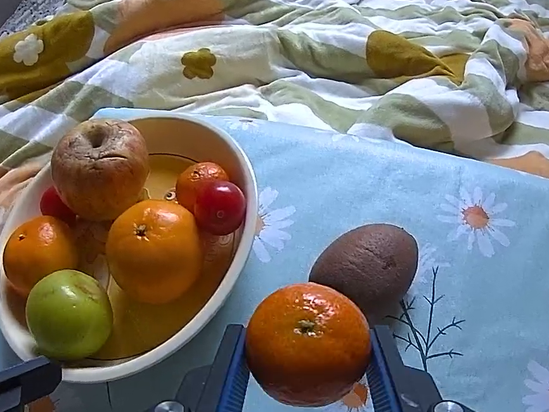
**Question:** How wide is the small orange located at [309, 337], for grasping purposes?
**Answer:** 34 mm

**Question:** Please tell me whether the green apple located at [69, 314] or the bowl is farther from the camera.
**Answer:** the bowl

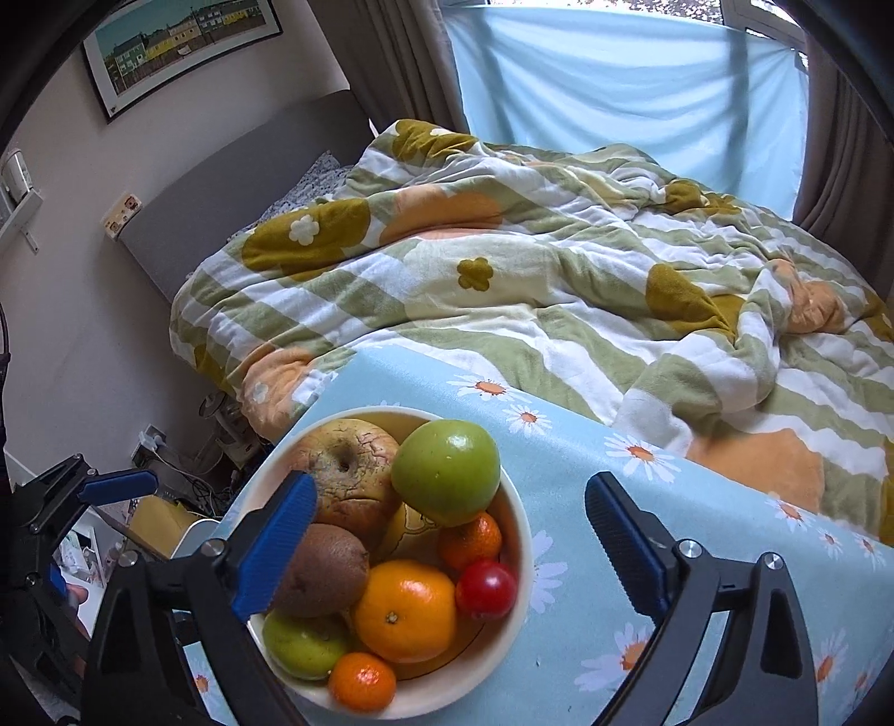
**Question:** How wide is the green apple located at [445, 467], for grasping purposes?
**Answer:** 51 mm

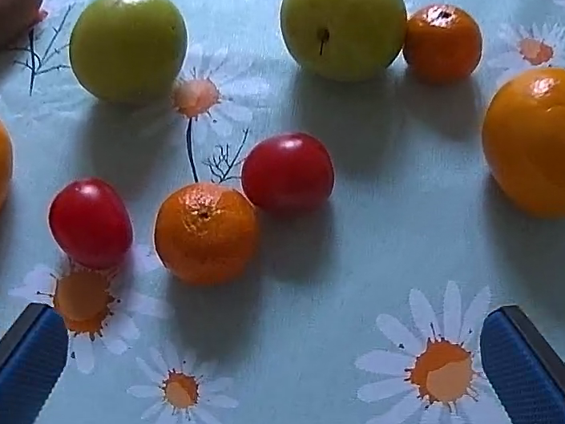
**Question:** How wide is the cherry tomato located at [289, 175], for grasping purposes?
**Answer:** 32 mm

